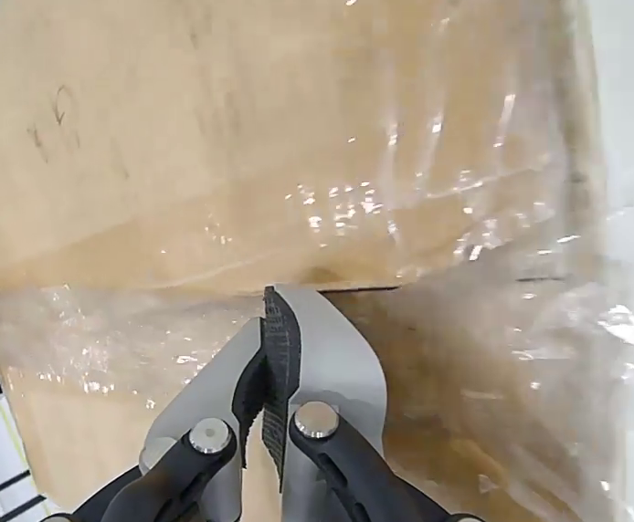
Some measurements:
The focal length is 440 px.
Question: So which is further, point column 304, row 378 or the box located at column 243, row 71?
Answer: The box located at column 243, row 71.

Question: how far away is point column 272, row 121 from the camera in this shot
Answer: Approx. 10.8 centimeters.

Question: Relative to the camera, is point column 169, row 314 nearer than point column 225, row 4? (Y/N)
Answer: N.

